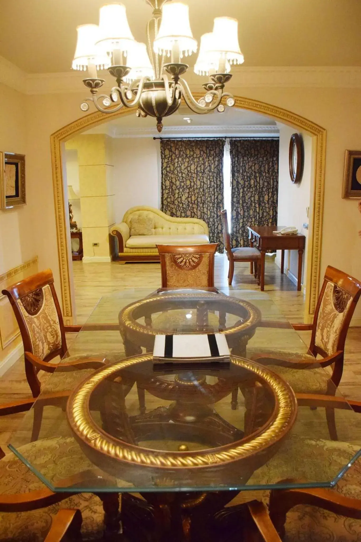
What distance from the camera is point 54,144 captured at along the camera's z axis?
3.79 m

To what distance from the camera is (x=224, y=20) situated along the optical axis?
1.75 meters

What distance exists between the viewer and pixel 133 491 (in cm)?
104

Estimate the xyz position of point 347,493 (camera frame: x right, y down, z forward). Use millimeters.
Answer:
(553, 732, 1334)

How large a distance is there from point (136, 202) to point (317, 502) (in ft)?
25.6

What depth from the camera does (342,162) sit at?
3.82 meters

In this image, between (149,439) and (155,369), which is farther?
(155,369)

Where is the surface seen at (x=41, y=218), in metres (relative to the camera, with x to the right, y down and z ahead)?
(-1.35, -0.51, 3.93)

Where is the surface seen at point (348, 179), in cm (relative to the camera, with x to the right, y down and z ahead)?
(158, -86, 380)

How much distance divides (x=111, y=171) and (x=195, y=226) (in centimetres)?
202

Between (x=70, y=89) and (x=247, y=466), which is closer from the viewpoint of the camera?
(x=247, y=466)

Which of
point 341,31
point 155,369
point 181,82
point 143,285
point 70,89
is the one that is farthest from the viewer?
point 143,285

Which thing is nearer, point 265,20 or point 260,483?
point 260,483

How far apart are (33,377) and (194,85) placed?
2904 mm

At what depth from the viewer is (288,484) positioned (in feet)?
3.56

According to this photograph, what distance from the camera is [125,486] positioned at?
1.07 metres

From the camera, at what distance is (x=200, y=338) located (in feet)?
6.23

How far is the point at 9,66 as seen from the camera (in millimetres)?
3270

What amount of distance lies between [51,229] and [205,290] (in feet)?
5.95

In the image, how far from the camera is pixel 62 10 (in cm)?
229

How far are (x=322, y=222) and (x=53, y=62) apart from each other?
2772 mm

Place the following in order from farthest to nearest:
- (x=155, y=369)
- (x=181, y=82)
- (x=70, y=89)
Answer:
(x=70, y=89) > (x=181, y=82) > (x=155, y=369)

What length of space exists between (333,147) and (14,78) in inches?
114
